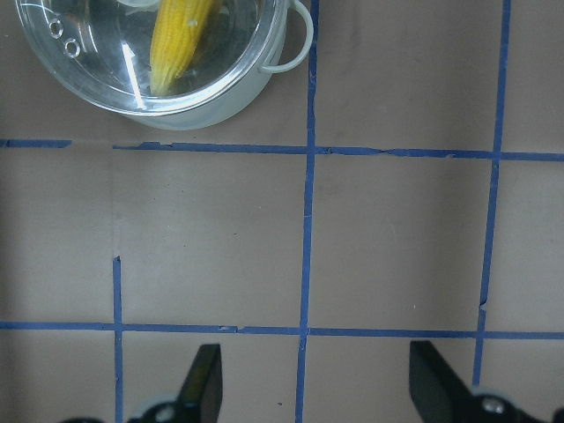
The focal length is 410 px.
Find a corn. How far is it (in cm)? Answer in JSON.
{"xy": [181, 36], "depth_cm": 40.9}
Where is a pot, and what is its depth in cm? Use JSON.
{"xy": [256, 88], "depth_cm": 44.1}
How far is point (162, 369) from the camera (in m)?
0.545
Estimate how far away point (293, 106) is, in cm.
50.7
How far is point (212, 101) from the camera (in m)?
0.379
